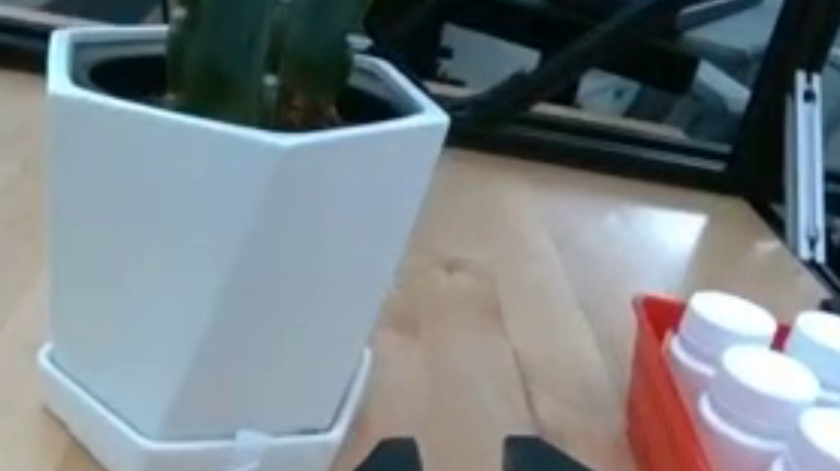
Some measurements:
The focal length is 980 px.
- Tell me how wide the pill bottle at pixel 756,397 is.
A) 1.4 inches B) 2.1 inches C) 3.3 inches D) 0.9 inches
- A
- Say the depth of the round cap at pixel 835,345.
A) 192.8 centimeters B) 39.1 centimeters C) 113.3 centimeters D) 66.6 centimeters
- B
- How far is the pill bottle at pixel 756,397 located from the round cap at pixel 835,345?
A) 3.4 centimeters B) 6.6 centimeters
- B
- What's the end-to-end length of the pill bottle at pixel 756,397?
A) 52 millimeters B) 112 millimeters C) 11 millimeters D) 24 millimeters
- A
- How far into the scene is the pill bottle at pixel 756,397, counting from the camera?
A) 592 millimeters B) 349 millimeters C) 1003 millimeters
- B
